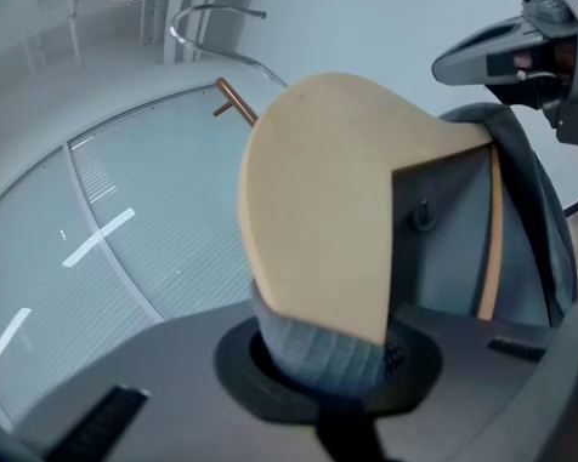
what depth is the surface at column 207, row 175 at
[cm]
76.9cm

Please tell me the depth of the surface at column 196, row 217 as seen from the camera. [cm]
69.1cm

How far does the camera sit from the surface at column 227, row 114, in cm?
93.5cm

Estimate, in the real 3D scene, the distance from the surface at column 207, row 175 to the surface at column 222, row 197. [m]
0.126m

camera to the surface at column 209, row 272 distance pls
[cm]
64.5cm

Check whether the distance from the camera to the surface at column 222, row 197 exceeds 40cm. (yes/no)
yes

